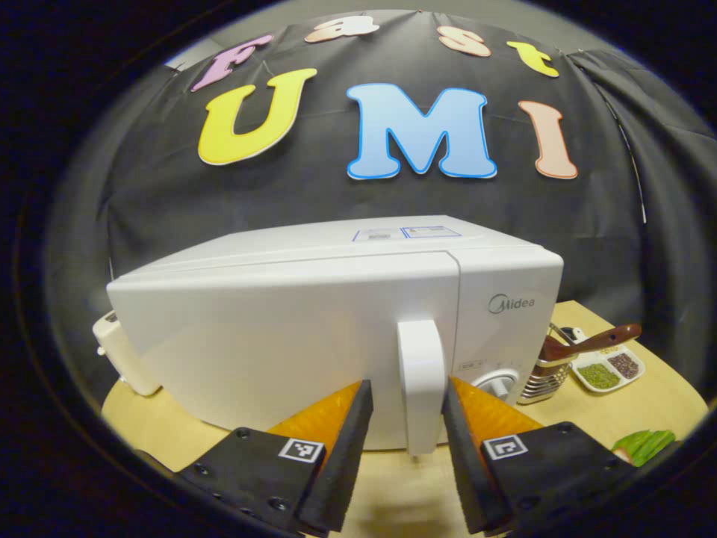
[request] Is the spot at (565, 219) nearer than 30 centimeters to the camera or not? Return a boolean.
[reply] false
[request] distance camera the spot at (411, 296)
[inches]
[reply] I'd say 4.6 inches.
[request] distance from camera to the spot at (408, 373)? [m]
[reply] Its depth is about 0.100 meters.
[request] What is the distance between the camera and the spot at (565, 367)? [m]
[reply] It's about 0.193 meters away.
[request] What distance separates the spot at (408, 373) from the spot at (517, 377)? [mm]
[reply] Estimated: 112 millimeters.
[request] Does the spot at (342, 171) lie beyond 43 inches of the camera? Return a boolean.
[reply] false
